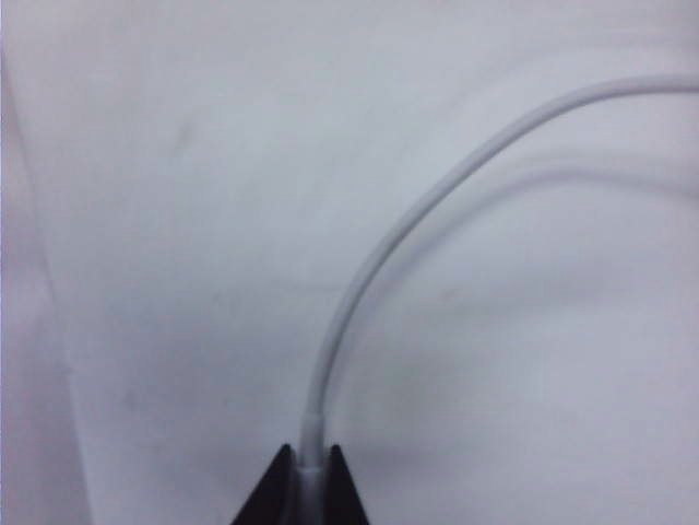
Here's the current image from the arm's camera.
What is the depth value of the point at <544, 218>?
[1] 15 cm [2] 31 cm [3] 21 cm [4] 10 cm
1
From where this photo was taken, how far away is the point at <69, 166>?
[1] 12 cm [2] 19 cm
1
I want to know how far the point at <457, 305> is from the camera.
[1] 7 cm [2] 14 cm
2
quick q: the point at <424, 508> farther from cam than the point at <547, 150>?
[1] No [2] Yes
1
